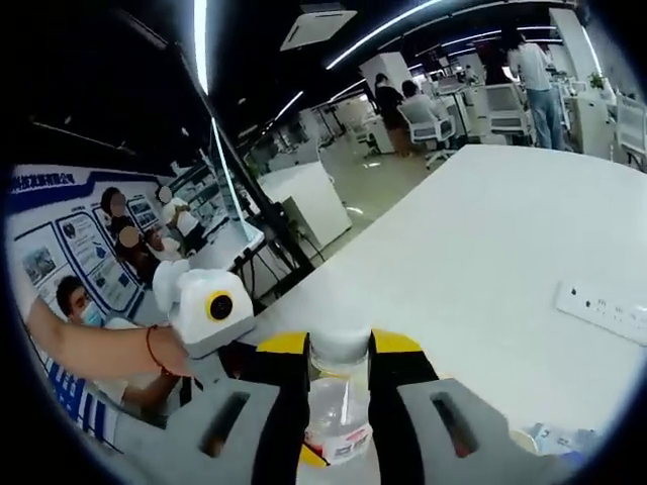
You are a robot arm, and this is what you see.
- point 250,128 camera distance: 14 ft
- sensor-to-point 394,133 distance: 10 ft
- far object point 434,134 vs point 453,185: point 434,134
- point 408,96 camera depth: 7 ft
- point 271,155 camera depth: 15 ft
